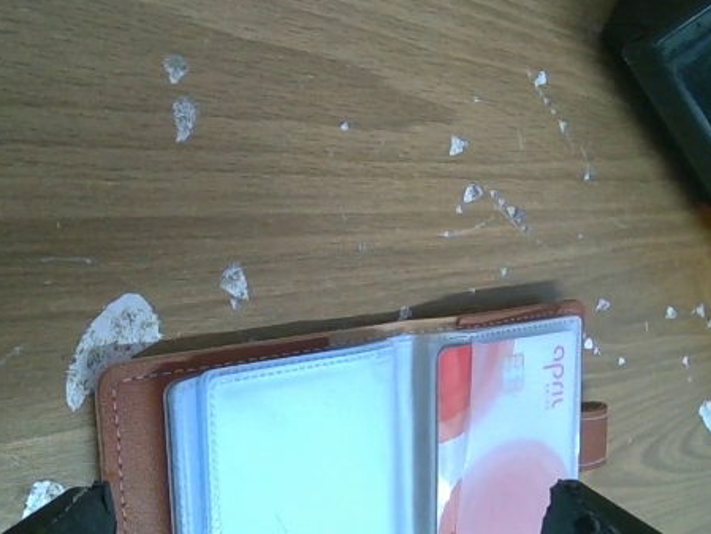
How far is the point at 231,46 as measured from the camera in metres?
0.14

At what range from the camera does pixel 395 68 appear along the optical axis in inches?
6.85

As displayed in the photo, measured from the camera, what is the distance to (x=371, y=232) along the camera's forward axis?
0.17 meters

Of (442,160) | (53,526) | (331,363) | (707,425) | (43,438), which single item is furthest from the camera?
(707,425)

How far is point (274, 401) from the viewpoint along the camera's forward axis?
0.465 feet

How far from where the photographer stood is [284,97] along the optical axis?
154 millimetres

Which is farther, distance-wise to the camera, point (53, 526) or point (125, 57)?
point (125, 57)

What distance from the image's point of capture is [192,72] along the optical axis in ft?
0.46

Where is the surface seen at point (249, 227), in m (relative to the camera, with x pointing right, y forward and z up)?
(-0.026, 0.149, 0.009)

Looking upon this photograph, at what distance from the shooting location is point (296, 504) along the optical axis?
14.6 cm

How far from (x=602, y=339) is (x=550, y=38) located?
11.0cm

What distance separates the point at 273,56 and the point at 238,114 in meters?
0.02

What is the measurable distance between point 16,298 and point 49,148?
0.03 m

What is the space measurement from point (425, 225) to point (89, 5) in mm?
102

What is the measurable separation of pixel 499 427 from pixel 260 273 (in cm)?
8.7

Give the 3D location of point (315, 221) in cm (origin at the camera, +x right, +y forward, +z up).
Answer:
(-1.0, 16.0, 1.2)

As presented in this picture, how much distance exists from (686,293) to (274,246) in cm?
20.1

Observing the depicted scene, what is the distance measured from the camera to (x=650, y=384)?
25.8cm

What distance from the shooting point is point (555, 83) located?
215mm

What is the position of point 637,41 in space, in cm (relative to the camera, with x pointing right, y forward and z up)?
(9.1, 20.8, 7.2)

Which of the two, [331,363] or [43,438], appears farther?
[331,363]

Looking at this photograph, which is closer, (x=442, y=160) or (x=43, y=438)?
(x=43, y=438)

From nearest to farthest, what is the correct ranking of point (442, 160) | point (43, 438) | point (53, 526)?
point (53, 526)
point (43, 438)
point (442, 160)
